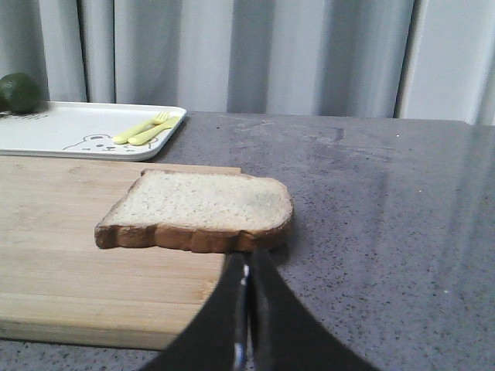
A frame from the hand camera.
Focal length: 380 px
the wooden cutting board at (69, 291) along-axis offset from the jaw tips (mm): 89
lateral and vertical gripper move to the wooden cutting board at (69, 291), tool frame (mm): left: 107, down: 72
